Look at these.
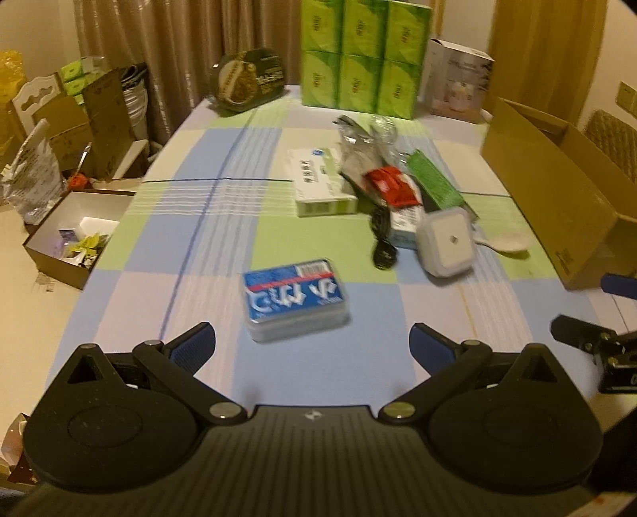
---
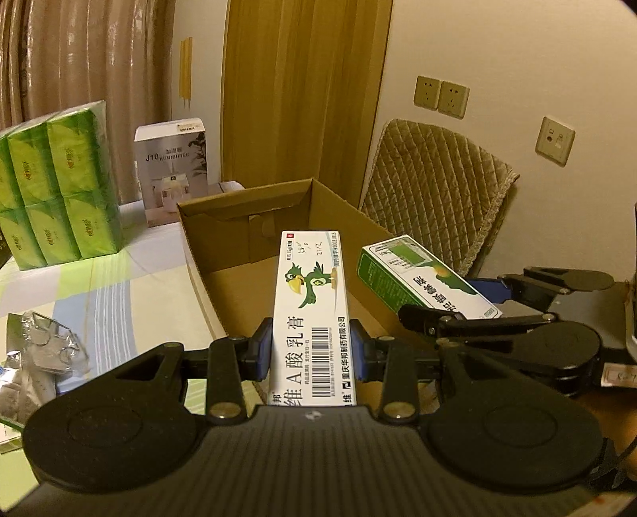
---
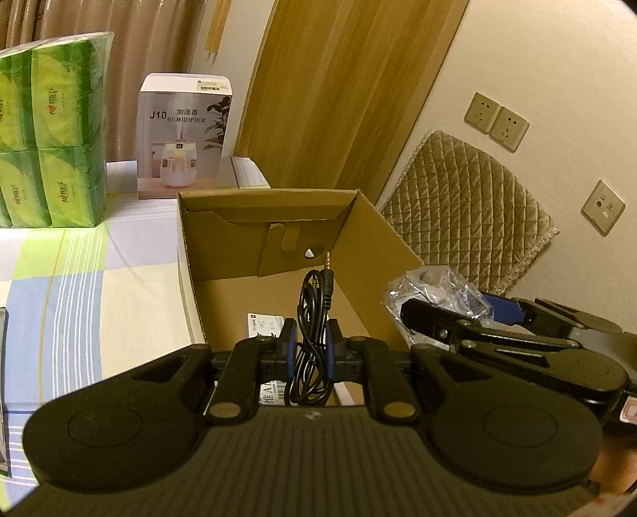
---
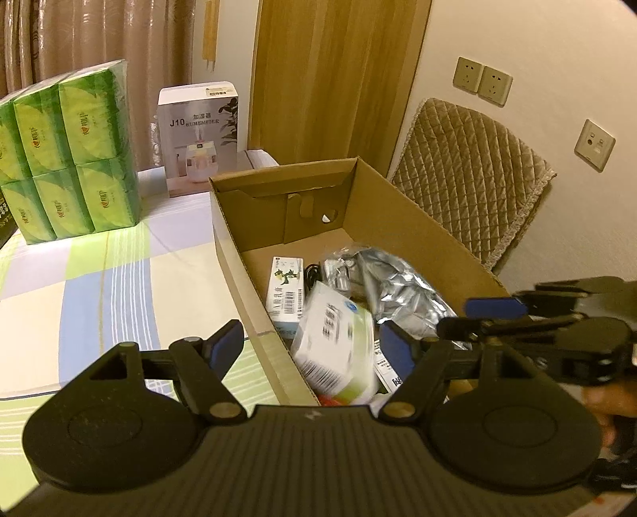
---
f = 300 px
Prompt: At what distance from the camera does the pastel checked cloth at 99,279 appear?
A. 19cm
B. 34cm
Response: B

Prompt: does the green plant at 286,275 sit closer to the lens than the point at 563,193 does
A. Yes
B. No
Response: A

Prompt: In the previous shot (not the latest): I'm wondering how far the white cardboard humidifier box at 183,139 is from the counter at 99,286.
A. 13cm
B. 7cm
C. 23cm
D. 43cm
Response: C

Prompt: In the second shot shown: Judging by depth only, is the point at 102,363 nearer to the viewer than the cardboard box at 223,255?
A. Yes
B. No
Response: A

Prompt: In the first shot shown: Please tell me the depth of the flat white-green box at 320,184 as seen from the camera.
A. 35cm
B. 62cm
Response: A

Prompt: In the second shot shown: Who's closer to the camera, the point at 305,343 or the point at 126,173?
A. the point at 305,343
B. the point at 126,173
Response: A

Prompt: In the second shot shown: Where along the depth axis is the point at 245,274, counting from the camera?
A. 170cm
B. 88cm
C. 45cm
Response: C

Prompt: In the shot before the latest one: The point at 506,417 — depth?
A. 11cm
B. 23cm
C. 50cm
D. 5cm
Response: D

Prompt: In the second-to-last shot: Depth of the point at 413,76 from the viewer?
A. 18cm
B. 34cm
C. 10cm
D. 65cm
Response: D

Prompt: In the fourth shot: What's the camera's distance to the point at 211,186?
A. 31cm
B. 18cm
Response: A

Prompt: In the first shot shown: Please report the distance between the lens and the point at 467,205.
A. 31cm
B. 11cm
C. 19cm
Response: A

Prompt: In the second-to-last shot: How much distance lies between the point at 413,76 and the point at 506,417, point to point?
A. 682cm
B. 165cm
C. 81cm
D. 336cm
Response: C

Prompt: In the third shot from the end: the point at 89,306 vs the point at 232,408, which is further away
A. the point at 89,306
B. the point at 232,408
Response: A

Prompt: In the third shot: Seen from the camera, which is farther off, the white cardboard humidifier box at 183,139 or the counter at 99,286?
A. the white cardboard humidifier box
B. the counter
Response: A

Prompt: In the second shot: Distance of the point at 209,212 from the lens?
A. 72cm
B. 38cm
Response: B

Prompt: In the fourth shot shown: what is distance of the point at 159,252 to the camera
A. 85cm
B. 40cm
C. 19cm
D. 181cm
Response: B

